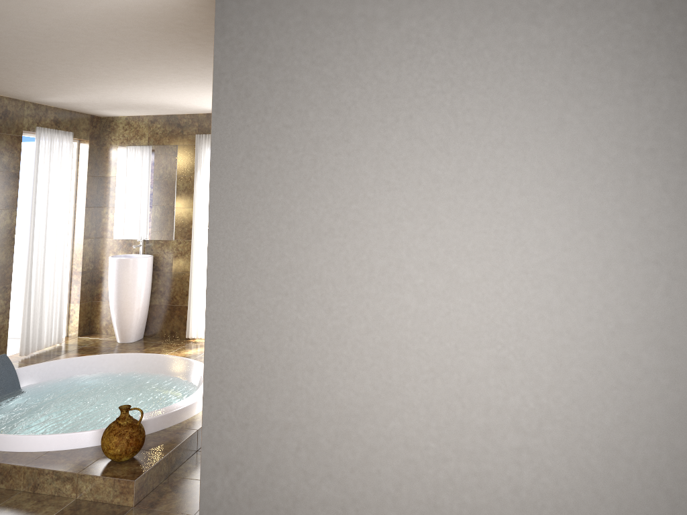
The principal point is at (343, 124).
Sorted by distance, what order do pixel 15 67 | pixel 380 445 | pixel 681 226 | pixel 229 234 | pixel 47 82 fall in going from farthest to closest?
pixel 47 82, pixel 15 67, pixel 229 234, pixel 380 445, pixel 681 226

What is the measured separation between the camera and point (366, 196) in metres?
2.21

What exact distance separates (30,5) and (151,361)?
3.32 metres

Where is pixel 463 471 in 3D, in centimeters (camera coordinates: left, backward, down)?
(-42, -201, 120)

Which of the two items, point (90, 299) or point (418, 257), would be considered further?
point (90, 299)

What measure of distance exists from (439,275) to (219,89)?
115 cm

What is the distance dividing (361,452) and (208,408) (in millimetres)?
615

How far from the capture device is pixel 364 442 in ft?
6.89

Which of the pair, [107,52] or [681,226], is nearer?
[681,226]

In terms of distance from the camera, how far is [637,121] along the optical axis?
2020 mm

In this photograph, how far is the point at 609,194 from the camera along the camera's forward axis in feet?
6.60

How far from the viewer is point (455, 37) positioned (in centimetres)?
220

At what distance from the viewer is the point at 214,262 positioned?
91.4 inches

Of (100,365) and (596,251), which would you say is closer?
(596,251)

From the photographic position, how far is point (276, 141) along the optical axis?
232 centimetres

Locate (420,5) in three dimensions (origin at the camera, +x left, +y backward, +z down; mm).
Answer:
(-301, -2252, -460)

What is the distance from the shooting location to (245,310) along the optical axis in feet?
7.44

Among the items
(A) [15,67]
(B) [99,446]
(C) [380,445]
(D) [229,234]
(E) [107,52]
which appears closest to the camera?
(C) [380,445]

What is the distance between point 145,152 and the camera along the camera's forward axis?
6.74m

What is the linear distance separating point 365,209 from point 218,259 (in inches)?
25.0

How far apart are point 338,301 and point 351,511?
0.73 metres

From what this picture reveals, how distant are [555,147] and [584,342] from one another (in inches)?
26.3

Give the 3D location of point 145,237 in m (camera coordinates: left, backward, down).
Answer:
(2.26, -6.61, 1.29)
